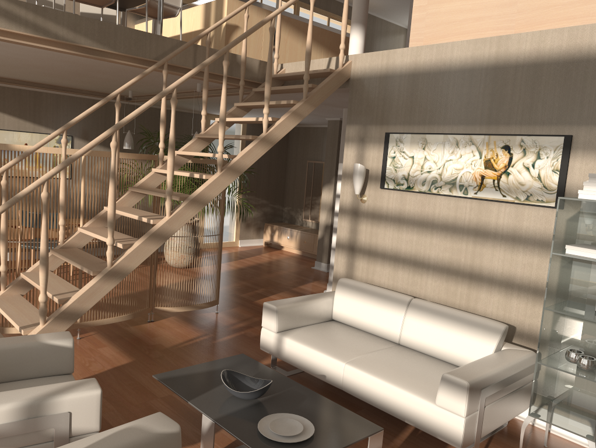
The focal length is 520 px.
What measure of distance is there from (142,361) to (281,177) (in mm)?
6638

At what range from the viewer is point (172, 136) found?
12.0ft

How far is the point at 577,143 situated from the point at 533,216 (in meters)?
0.56

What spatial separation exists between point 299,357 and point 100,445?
198cm

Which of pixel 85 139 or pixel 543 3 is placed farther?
pixel 85 139

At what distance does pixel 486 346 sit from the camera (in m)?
3.37

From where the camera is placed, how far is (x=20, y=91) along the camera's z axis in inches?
276

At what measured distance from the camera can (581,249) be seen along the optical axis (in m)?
2.85

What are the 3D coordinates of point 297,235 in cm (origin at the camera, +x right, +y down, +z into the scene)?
(-2, 20, 944)

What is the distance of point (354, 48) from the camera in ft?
21.0

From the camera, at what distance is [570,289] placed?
3.18m

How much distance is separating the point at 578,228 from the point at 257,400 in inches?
85.8

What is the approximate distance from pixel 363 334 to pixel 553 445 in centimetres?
144

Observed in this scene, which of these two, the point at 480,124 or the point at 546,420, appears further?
the point at 480,124

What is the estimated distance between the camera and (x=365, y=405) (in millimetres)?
3696

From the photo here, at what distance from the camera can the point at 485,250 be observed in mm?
3870

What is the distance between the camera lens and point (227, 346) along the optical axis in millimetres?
4636

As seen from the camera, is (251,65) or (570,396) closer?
(570,396)

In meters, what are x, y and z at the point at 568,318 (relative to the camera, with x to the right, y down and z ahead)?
(1.67, 0.58, 3.19)

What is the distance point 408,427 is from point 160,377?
1642mm

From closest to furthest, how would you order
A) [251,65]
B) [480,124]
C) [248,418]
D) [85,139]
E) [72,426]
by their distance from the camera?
[72,426], [248,418], [480,124], [251,65], [85,139]

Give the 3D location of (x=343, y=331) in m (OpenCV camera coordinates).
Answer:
(0.35, 0.84, 4.04)

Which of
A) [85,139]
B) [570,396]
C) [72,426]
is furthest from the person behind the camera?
[85,139]
